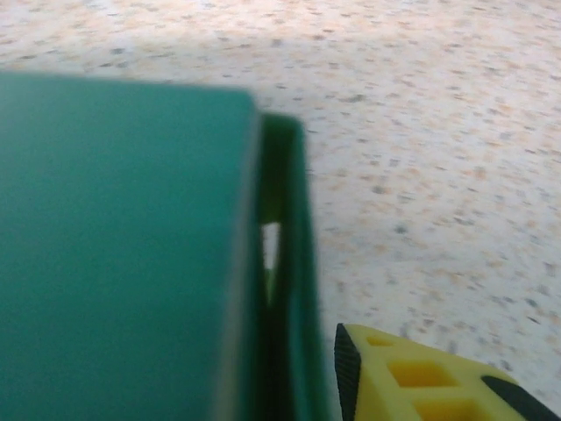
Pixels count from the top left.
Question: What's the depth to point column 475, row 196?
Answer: 13.4cm

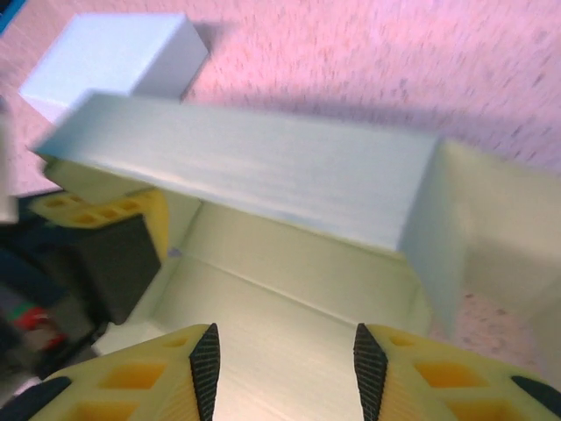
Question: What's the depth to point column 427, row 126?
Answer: 20.0cm

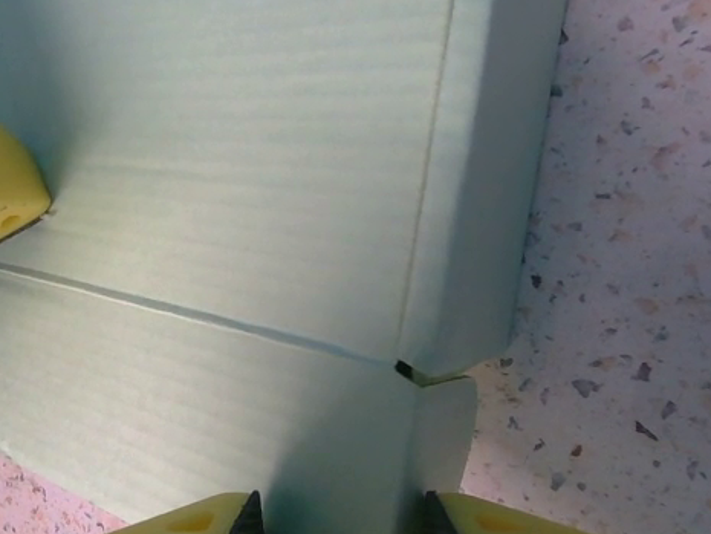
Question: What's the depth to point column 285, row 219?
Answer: 9.5cm

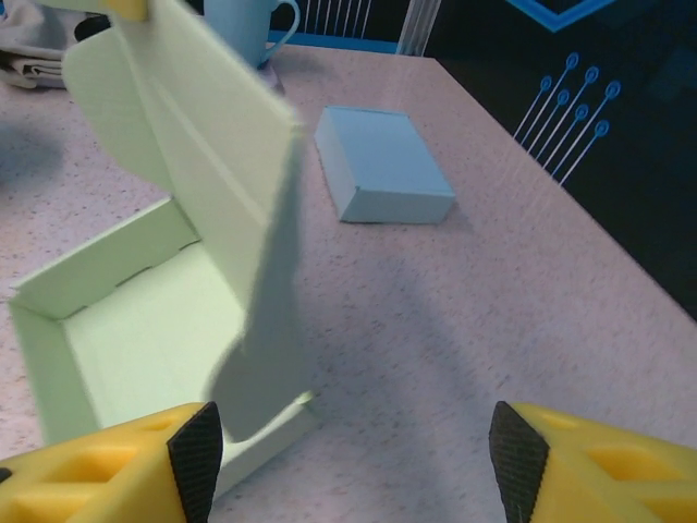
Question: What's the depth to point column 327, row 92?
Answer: 59.2cm

